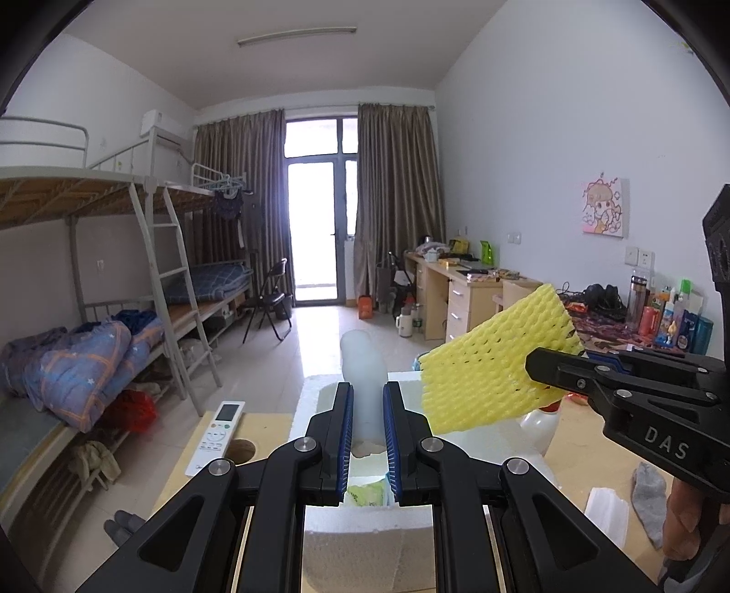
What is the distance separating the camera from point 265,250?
3.314 m

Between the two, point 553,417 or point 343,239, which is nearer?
point 553,417

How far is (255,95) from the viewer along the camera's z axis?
106.58 inches

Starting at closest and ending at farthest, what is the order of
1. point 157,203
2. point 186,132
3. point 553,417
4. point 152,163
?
point 553,417
point 152,163
point 157,203
point 186,132

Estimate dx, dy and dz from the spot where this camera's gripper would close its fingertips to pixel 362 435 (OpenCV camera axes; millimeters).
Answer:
(-2, 13, -22)

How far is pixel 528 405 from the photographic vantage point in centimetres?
13.5

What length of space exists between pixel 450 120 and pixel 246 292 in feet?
10.739

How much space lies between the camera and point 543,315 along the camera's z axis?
0.144 meters

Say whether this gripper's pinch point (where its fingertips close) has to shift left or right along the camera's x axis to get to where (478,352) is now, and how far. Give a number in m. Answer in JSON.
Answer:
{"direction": "right", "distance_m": 0.071}

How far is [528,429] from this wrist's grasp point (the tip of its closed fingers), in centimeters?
18.5

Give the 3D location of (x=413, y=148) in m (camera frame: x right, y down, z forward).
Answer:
(0.592, -2.167, 3.086)

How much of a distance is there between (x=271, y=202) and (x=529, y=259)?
9.619ft

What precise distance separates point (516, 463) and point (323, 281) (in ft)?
12.248

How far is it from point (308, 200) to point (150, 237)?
242.0cm

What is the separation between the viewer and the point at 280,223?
10.713ft

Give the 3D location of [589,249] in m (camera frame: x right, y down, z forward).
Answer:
(1.176, -0.361, 1.111)

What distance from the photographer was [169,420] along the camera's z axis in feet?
4.382

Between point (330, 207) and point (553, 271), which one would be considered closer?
point (553, 271)

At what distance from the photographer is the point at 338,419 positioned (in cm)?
9.4

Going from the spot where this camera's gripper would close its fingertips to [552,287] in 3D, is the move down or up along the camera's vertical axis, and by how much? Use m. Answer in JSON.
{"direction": "up", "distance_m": 0.054}

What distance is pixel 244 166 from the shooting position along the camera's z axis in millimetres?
2966

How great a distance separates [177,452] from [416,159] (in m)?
3.756

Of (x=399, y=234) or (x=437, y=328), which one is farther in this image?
(x=399, y=234)

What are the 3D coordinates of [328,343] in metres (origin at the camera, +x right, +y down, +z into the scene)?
(-0.352, 0.236, 2.562)

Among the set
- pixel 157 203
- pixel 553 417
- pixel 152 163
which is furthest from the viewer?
pixel 157 203

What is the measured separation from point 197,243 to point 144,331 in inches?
97.24

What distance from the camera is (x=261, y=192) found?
3.086m
